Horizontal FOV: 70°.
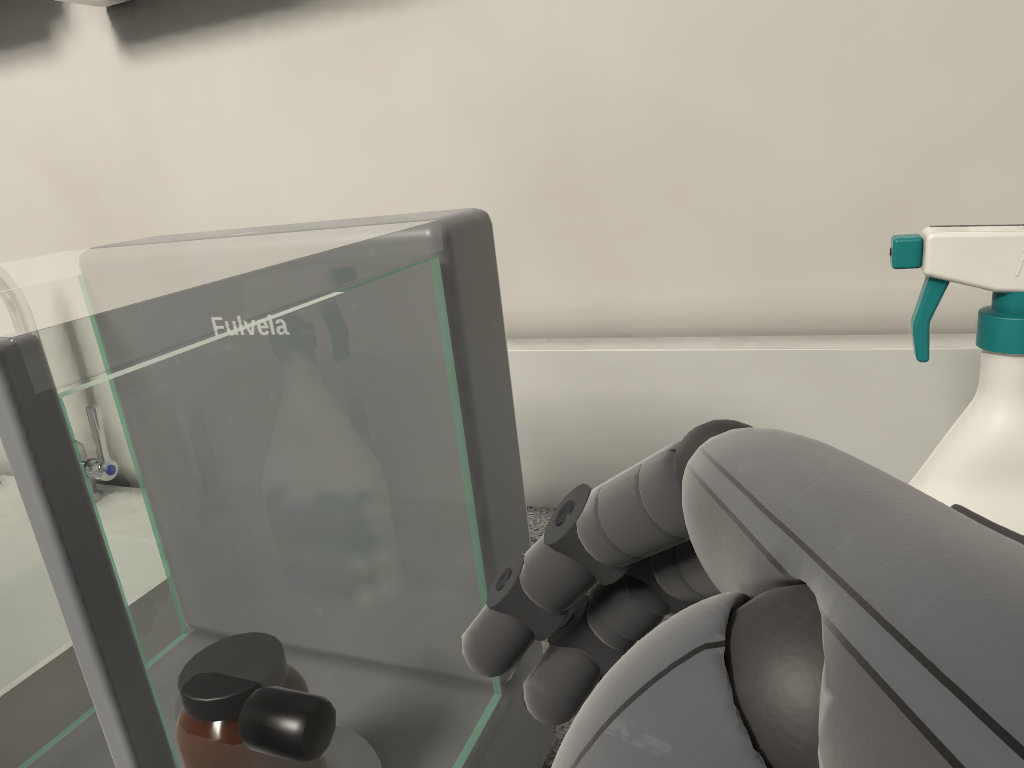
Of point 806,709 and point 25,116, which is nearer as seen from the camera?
point 806,709

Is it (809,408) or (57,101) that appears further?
(57,101)

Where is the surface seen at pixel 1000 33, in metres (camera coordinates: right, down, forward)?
(0.332, -0.238, 0.496)

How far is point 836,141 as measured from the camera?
21.76 inches

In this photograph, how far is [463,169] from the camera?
2.202 feet

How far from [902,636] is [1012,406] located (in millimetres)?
378

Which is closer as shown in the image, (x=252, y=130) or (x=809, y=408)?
(x=809, y=408)

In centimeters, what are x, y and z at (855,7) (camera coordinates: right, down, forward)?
(24.5, -26.9, 52.1)

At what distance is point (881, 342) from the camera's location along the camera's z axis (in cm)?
56.3

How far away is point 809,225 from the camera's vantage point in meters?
0.578

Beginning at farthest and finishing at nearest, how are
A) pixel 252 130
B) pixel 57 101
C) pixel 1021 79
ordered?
pixel 57 101 > pixel 252 130 > pixel 1021 79

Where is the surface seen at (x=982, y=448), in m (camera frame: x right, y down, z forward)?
(0.246, 0.034, 0.381)

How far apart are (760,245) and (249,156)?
0.514 metres

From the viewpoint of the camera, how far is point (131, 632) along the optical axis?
157 millimetres

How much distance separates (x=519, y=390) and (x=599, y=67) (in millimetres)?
284

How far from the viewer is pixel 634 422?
2.115 feet

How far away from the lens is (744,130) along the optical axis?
57.4 cm

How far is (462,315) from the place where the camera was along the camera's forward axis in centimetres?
30.0

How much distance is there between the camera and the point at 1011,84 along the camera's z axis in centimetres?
50.3

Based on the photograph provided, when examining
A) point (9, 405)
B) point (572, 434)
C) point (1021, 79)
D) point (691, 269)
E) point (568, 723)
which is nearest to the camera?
point (9, 405)

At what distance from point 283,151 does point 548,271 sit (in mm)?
302

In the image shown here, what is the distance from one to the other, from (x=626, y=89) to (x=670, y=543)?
52.8 centimetres
